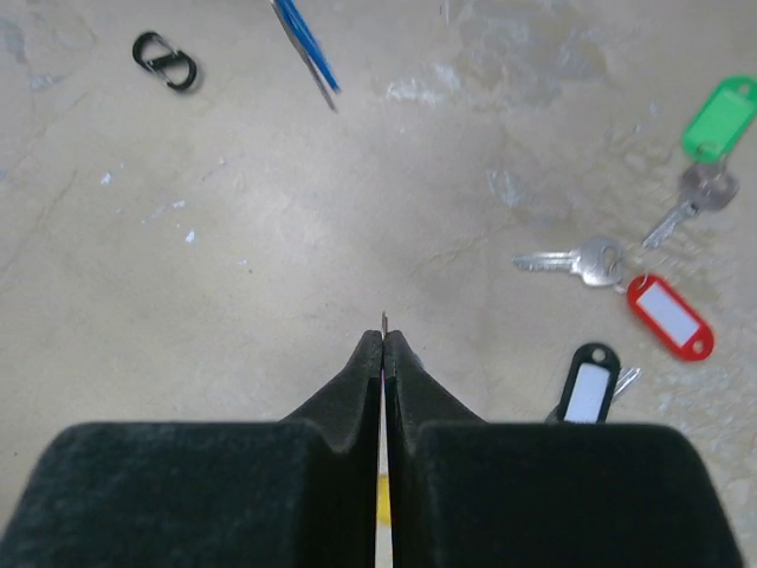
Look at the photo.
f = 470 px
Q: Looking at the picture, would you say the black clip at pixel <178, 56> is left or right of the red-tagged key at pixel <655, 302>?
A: left
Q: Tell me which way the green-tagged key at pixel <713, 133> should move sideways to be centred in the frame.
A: left
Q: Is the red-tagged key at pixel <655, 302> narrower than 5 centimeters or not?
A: yes
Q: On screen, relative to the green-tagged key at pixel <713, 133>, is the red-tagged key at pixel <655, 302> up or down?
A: down
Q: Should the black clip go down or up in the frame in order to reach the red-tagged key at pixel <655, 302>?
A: down
